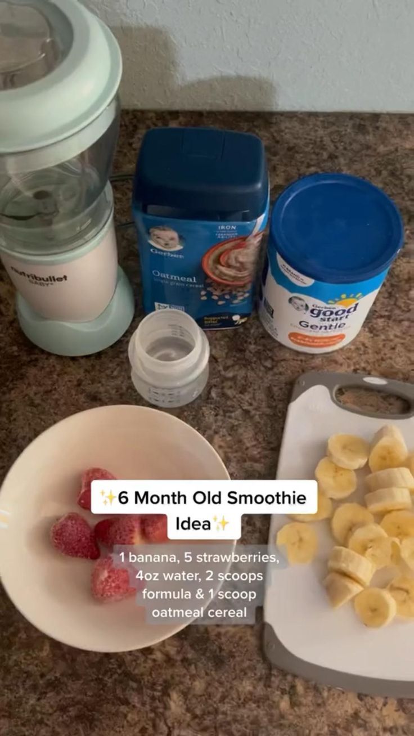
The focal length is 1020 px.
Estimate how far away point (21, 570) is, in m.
0.733
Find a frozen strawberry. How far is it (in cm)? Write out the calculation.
Pixel: (74, 537)
Endpoints: (55, 522), (98, 556)
Span in pixels = sqrt((98 - 55)^2 + (556 - 522)^2) = 55 px
Actual span ≈ 4.0 cm
Distance from the camera = focal length * actual span / span in pixels = 1020 * 4.0 / 55 = 74.2 cm
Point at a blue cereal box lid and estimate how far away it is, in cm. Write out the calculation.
Pixel: (201, 174)
Endpoints: (136, 169), (268, 179)
Span in pixels = sqrt((268 - 136)^2 + (179 - 169)^2) = 132 px
Actual span ≈ 9.4 cm
Distance from the camera = focal length * actual span / span in pixels = 1020 * 9.4 / 132 = 72.6 cm
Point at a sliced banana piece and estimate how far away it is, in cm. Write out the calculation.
Pixel: (387, 449)
Endpoints: (376, 472), (396, 427)
Span in pixels = sqrt((396 - 376)^2 + (472 - 427)^2) = 49 px
Actual span ≈ 3.8 cm
Distance from the camera = focal length * actual span / span in pixels = 1020 * 3.8 / 49 = 79.1 cm
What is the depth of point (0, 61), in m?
0.674
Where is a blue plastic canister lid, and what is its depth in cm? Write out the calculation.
Pixel: (337, 228)
Endpoints: (272, 216), (401, 240)
Span in pixels = sqrt((401 - 272)^2 + (240 - 216)^2) = 131 px
Actual span ≈ 10.1 cm
Distance from the camera = focal length * actual span / span in pixels = 1020 * 10.1 / 131 = 78.6 cm
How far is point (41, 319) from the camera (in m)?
0.813
